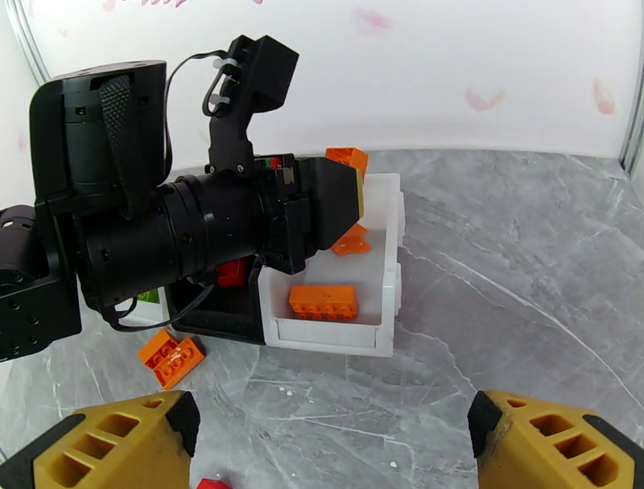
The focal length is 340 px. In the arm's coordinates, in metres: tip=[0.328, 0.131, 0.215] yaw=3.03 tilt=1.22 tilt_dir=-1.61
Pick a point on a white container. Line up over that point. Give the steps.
White container: at (285, 328)
Going straight down, the gripper lands at: (384, 462)
Error right in the picture: about -0.079 m
Error up in the picture: about 0.122 m
Picture right, in the arm's axes = (cos(yaw), sin(yaw)) = (cos(3.03), sin(3.03)) = (-0.994, 0.111)
Picture up, in the arm's axes = (-sin(yaw), cos(yaw)) = (-0.111, -0.994)
Move = error right * picture right + error up * picture up = -0.079 * (-0.994, 0.111) + 0.122 * (-0.111, -0.994) = (0.065, -0.130) m
Target = tip + move = (0.328, 0.131) + (0.065, -0.130) = (0.393, 0.001) m
Distance to move = sqrt(0.065^2 + (-0.130)^2) = 0.145 m
Lined up to begin with (within 0.02 m)? 0.145 >= 0.02, so no
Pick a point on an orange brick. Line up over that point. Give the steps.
Orange brick: at (316, 302)
Going straight down, the gripper lands at: (384, 462)
Error right in the picture: about -0.052 m
Error up in the picture: about 0.152 m
Picture right, in the arm's axes = (cos(yaw), sin(yaw)) = (cos(3.03), sin(3.03)) = (-0.994, 0.111)
Picture up, in the arm's axes = (-sin(yaw), cos(yaw)) = (-0.111, -0.994)
Move = error right * picture right + error up * picture up = -0.052 * (-0.994, 0.111) + 0.152 * (-0.111, -0.994) = (0.035, -0.157) m
Target = tip + move = (0.328, 0.131) + (0.035, -0.157) = (0.363, -0.026) m
Distance to move = sqrt(0.035^2 + (-0.157)^2) = 0.161 m
Lined up to begin with (within 0.02 m)? 0.161 >= 0.02, so no
